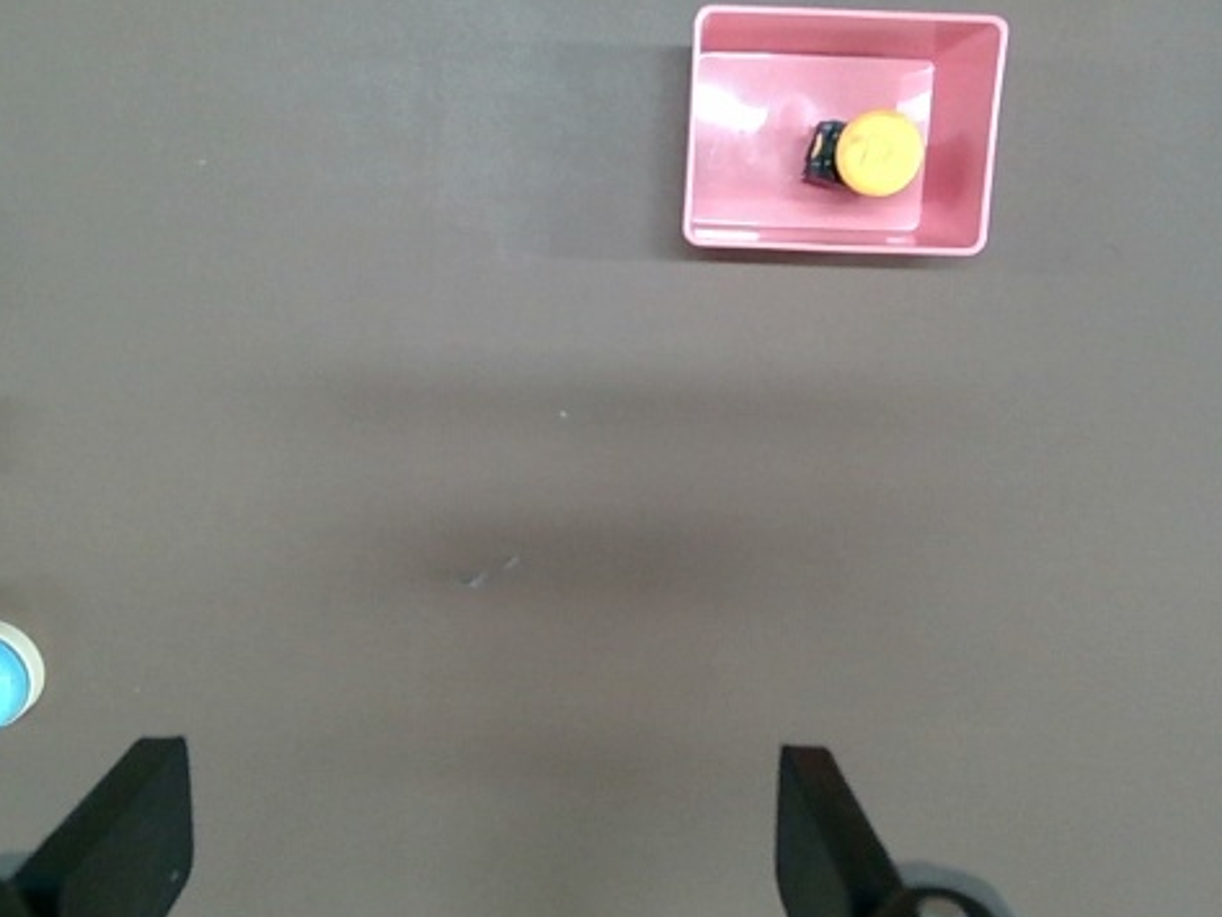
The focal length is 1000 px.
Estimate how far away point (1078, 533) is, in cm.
57.4
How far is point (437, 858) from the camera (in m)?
0.614
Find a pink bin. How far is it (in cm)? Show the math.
Position in the image: (773, 68)
Edge pixels: (691, 125), (993, 138)
Span in pixels = √((993 - 691)² + (138 - 125)²) = 302 px
True span ≈ 15.0 cm
Distance from the camera = focal length · true span / span in pixels = 1000 · 15.0 / 302 = 49.7 cm
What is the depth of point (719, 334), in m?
0.553
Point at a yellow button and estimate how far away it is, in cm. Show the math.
Position in the image: (877, 156)
Edge pixels: (835, 153), (921, 153)
Span in pixels = 921 - 835 = 86 px
True span ≈ 3.9 cm
Distance from the camera = focal length · true span / span in pixels = 1000 · 3.9 / 86 = 45.3 cm
